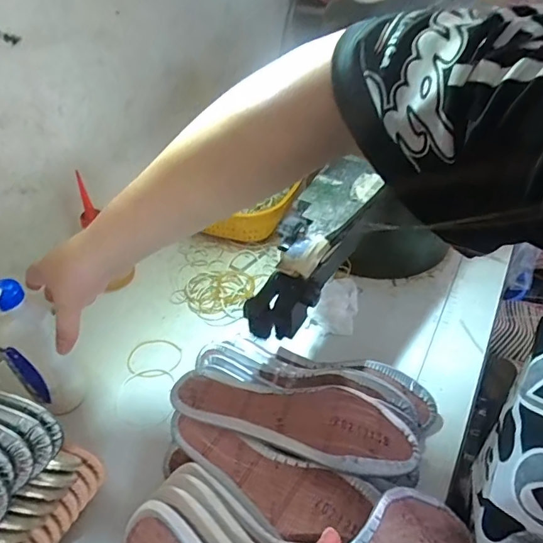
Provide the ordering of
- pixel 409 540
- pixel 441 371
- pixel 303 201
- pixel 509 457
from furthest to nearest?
1. pixel 441 371
2. pixel 303 201
3. pixel 409 540
4. pixel 509 457

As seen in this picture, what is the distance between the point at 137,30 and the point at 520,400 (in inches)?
24.21

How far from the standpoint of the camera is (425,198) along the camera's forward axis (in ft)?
0.951

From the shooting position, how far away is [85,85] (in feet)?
1.854

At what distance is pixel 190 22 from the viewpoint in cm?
71.3

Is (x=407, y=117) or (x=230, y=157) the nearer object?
(x=407, y=117)

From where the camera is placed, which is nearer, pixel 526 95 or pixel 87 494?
pixel 526 95

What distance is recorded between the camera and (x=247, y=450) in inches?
16.79

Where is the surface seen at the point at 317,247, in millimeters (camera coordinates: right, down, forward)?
(43, -23, 434)

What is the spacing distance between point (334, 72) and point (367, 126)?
0.127 ft

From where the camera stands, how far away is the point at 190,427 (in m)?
0.449

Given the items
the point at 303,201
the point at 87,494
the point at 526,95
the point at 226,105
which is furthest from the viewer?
the point at 303,201

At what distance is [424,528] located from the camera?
0.303 meters

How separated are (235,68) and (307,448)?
0.720 meters

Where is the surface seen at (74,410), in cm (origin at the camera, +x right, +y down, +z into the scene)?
(-22.0, 15.5, 51.4)

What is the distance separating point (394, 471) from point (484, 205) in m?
0.252

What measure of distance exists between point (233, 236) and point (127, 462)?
1.133 ft

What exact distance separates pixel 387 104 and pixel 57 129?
1.447 ft

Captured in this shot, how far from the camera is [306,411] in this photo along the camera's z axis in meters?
0.421

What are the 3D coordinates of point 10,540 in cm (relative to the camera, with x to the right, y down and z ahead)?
(-18.4, 19.0, 32.4)

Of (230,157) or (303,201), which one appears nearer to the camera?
(230,157)

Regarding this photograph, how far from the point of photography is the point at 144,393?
53.7cm

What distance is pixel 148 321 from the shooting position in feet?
2.013
